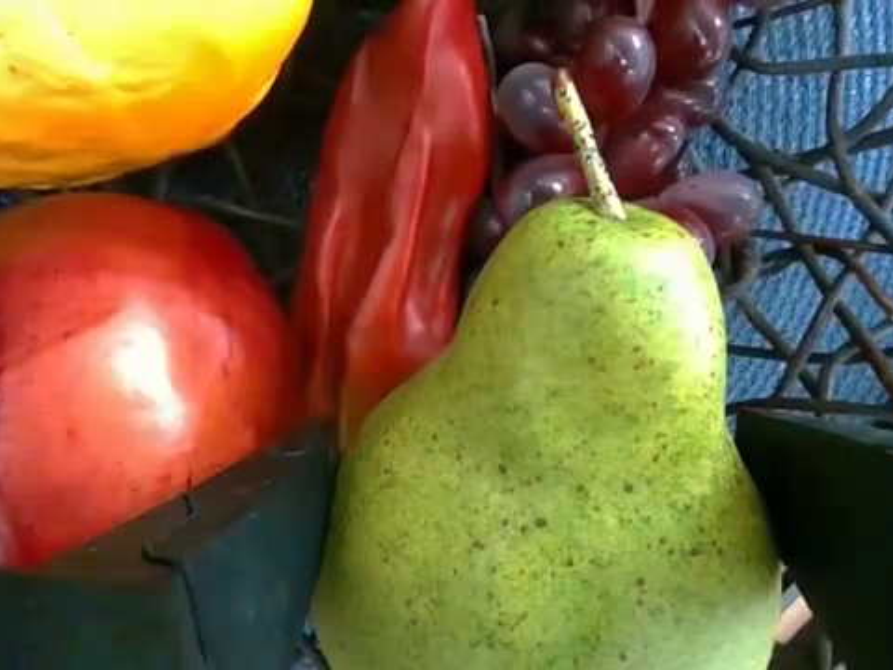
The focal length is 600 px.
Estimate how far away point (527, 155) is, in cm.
13.2
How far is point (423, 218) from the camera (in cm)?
11.8
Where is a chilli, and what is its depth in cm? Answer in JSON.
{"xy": [395, 205], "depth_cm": 11.7}
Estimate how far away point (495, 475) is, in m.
0.09
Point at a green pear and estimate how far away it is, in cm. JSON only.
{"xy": [553, 447], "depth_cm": 8.4}
